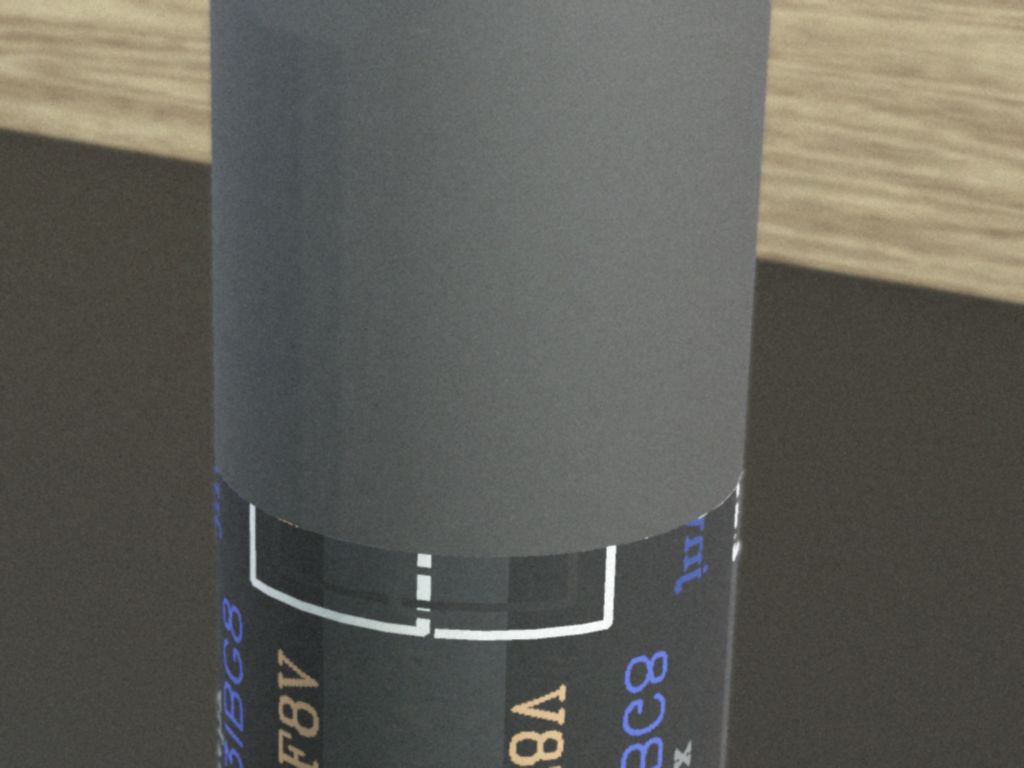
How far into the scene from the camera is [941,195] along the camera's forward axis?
3.21 m

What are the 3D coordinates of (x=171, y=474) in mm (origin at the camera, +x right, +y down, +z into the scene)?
(-339, 90, 2605)

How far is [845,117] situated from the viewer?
324.3 centimetres

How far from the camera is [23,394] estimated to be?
280.8cm

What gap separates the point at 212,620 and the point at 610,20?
195.2 centimetres

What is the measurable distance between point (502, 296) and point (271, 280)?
0.123 ft

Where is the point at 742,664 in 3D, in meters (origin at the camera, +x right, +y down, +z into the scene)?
(0.197, 0.240, 2.236)

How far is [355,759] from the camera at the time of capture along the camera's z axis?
412 mm

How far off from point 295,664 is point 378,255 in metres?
0.07

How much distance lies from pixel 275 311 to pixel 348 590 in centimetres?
4.4

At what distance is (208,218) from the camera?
11.323 feet

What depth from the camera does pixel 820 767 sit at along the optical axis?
2066mm

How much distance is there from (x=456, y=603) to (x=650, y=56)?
88 millimetres

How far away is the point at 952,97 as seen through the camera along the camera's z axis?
10.402ft

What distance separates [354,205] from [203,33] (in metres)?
3.33

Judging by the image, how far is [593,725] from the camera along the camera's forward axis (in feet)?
1.35

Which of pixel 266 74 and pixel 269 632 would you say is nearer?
pixel 266 74

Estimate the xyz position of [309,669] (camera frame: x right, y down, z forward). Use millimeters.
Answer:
(-32, 45, 412)

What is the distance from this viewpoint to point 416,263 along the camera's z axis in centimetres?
38.2
